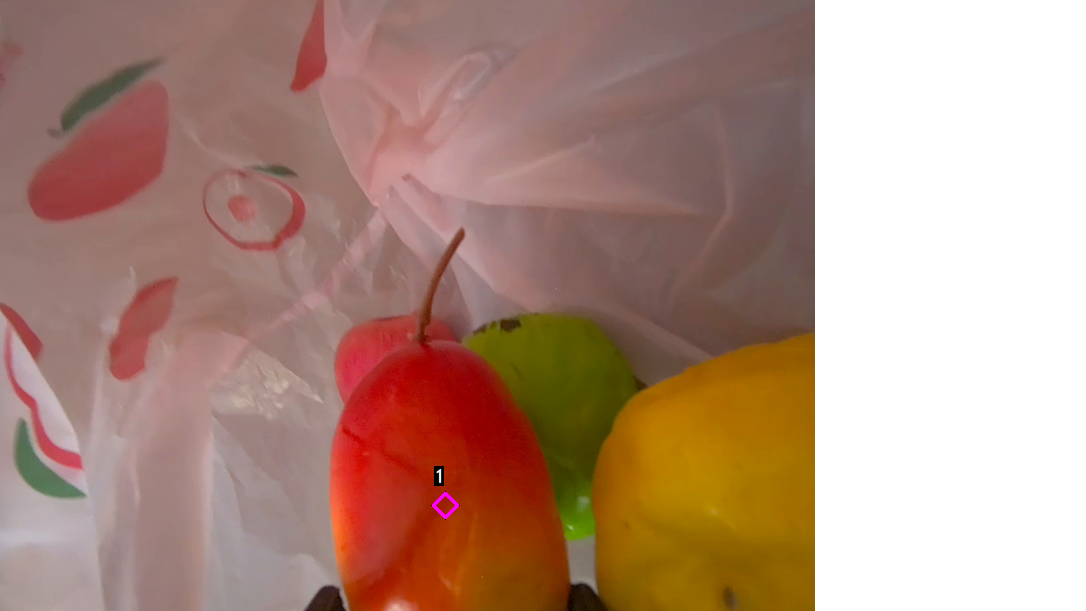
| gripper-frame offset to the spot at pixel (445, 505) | left: 0.2 centimetres, then up: 3.1 centimetres, then back: 0.4 centimetres |
